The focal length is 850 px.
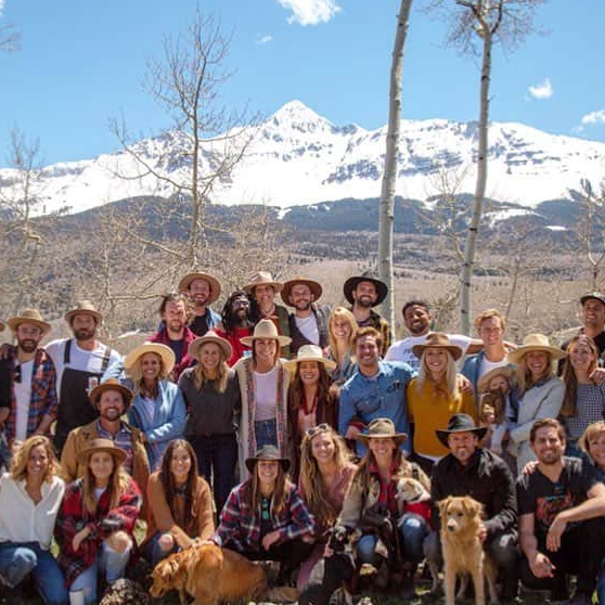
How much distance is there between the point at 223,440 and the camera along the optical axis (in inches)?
316

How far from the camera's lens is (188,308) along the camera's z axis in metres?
8.98

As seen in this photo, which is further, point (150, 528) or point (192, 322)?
point (192, 322)

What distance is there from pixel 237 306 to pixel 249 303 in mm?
159

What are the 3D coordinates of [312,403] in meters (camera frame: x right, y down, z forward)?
(0.09, 0.95, 8.06)

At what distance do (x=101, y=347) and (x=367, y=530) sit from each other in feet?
10.3

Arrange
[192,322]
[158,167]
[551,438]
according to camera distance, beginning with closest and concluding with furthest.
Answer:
[551,438] < [192,322] < [158,167]

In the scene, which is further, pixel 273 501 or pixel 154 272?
pixel 154 272

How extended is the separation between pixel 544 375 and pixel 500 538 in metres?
1.54

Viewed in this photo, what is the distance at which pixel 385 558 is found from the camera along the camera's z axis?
7.02 meters

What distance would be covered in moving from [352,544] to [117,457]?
2.09 meters

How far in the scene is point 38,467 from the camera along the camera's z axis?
6980 millimetres

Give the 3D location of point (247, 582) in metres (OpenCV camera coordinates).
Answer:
(-0.46, 2.31, 7.05)

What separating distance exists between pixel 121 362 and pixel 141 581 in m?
2.11

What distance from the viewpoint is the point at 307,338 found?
349 inches

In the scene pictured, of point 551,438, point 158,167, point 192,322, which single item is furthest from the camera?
point 158,167

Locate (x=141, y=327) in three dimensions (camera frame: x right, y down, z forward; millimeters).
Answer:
(-7017, 1112, 36729)

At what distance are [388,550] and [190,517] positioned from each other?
1.74m

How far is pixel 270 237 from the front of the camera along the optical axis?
2987 cm

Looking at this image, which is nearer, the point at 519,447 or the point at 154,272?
the point at 519,447

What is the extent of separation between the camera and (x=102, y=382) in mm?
7645

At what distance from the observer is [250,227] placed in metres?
26.9

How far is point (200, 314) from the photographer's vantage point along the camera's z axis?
29.3ft
